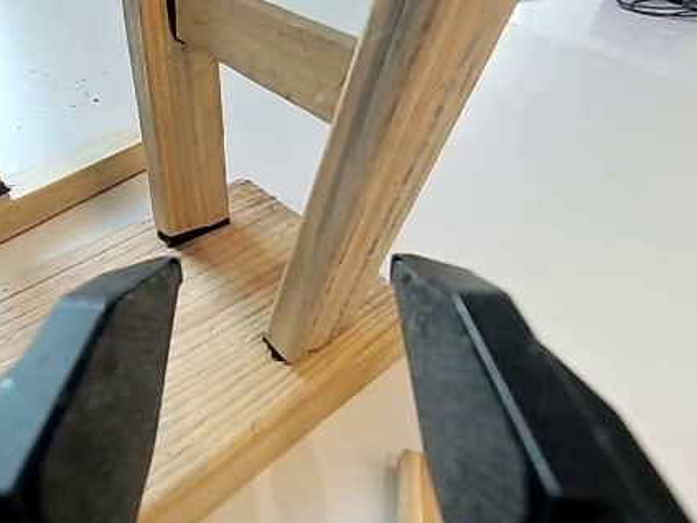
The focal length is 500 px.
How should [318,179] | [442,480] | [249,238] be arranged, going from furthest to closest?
[249,238]
[318,179]
[442,480]

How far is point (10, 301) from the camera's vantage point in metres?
0.20

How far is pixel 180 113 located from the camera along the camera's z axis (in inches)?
8.25

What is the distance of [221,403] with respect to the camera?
0.18 m

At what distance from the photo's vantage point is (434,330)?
0.275ft

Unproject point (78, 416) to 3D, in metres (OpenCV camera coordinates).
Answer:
(-0.034, 0.019, 0.061)

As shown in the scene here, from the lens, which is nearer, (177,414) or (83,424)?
(83,424)

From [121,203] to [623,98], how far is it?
41.2 cm

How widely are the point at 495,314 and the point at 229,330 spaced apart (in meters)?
0.15

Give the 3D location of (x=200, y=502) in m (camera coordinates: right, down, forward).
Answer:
(-0.049, 0.079, 0.165)

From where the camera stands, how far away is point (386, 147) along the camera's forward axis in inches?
4.88

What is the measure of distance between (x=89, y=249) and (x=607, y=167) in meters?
0.33

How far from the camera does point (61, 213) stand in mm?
282

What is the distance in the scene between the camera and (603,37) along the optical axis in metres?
0.56

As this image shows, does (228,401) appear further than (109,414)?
Yes

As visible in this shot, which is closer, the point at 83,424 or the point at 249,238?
the point at 83,424

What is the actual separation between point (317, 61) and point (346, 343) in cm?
10.9

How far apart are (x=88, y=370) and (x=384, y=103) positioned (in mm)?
85

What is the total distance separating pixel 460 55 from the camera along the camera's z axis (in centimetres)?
11.6

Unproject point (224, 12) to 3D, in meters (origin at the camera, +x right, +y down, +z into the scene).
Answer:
(-0.042, -0.086, 0.166)

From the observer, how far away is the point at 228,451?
167mm

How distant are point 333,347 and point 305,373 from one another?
0.02 metres

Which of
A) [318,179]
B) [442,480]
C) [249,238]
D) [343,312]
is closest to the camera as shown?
[442,480]
